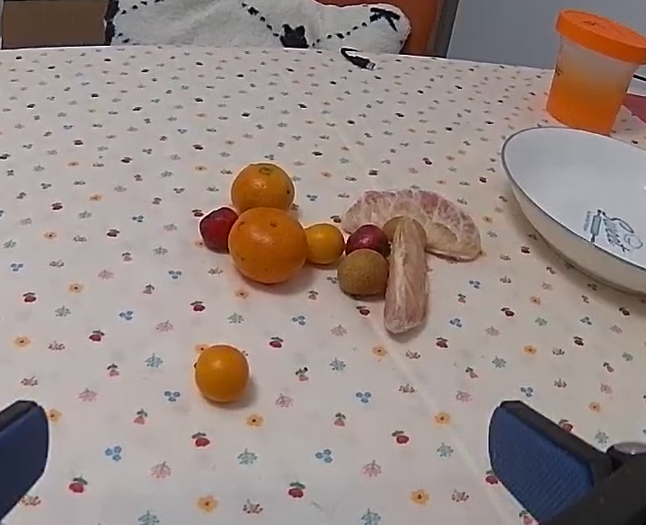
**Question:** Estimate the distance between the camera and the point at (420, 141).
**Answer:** About 54.5 cm from the camera.

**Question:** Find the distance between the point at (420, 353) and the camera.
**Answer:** Depth: 34.3 cm.

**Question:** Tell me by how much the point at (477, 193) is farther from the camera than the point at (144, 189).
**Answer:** Roughly 6.7 cm.

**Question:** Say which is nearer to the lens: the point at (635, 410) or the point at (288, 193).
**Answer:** The point at (635, 410) sits closer.

